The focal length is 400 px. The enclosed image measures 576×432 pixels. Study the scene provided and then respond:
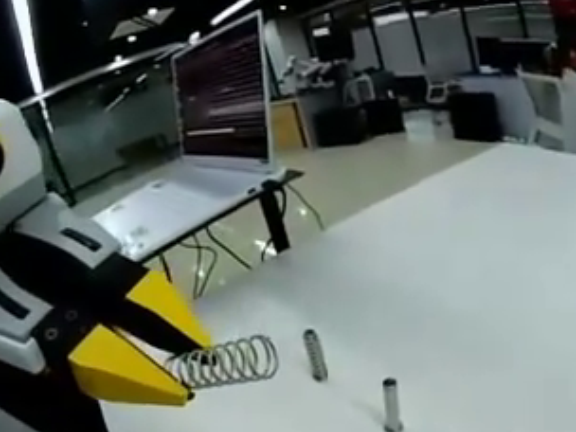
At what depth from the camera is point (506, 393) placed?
0.986 ft

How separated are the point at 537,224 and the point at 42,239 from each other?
0.67 meters

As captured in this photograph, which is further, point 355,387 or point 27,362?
point 355,387

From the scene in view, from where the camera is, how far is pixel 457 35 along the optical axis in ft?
16.39

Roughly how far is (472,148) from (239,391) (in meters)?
4.14

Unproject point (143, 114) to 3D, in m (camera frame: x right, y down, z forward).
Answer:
(-2.089, -1.605, 5.633)

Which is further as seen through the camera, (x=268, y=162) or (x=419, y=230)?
(x=419, y=230)

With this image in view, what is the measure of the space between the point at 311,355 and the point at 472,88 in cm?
477.6

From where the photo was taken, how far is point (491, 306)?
422mm

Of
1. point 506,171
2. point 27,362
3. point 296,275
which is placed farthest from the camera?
point 506,171

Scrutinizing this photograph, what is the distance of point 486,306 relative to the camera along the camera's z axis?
16.75 inches

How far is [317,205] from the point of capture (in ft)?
10.44

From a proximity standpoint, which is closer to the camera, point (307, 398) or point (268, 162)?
point (307, 398)

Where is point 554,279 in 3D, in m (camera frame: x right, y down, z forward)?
(0.347, 0.058, 0.436)

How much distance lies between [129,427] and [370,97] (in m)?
5.32

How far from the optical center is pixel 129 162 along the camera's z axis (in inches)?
224.77

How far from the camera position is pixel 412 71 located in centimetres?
535.3

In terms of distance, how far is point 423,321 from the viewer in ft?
1.41

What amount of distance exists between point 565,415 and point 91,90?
640.4cm

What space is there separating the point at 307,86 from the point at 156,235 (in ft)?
16.81

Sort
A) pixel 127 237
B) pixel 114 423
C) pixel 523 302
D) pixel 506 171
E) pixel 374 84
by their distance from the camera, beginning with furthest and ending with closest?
pixel 374 84
pixel 506 171
pixel 127 237
pixel 523 302
pixel 114 423

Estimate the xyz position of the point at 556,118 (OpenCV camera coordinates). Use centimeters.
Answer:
(154.1, -67.0, 192.3)

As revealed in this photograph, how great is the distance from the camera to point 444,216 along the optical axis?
68.3cm
